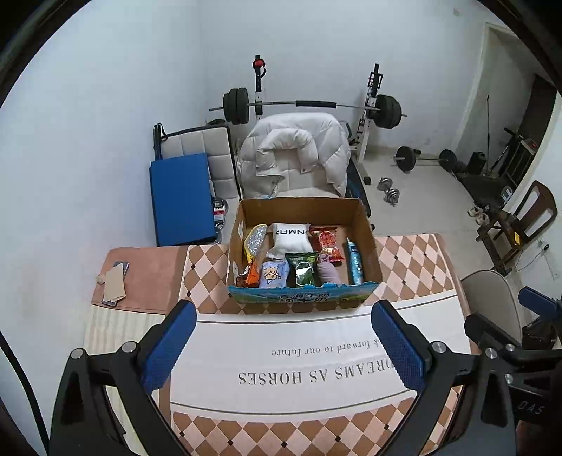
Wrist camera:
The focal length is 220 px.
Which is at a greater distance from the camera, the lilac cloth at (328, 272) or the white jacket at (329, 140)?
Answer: The white jacket.
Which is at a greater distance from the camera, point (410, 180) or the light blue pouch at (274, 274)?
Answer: Point (410, 180).
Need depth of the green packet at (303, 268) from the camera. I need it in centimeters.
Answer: Approximately 48.9 cm.
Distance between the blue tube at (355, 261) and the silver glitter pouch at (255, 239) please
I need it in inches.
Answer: Roughly 10.4 in.
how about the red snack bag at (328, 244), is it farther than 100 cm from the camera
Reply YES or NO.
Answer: NO.
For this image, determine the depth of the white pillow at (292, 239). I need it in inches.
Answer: I'd say 21.0 in.
